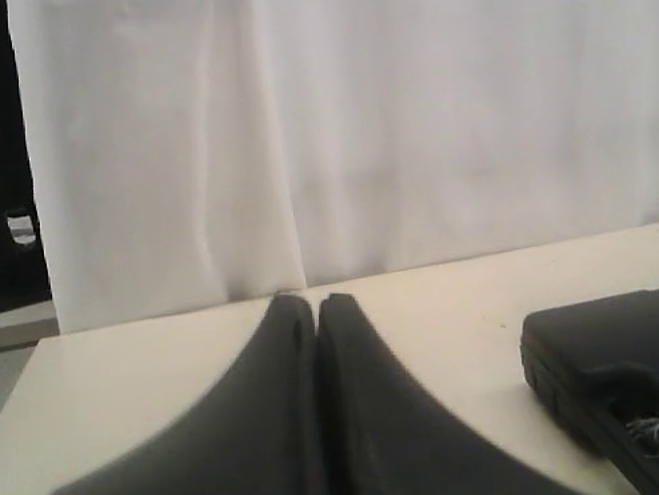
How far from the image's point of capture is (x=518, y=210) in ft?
2.41

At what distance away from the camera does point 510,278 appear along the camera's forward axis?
688 millimetres

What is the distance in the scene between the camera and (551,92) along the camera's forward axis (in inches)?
26.95

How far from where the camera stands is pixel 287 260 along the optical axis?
2.297 feet

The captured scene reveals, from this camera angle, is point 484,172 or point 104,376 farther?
point 484,172

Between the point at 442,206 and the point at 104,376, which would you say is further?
the point at 442,206

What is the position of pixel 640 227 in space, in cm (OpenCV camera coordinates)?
(35.8, -2.4, 76.7)

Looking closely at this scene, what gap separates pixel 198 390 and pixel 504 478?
53.4 centimetres

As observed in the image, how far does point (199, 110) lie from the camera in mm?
629

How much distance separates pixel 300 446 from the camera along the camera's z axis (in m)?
0.07

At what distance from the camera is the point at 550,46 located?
0.66 meters

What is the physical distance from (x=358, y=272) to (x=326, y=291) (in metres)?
0.04

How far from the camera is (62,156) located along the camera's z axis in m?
0.63

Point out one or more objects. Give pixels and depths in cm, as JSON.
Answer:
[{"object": "curtain", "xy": [364, 107], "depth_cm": 65.5}]

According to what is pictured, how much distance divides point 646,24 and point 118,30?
52.9cm

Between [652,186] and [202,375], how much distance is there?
0.54 m

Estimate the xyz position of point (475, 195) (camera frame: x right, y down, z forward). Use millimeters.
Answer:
(160, -57, 717)

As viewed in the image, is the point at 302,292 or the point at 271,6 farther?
the point at 302,292
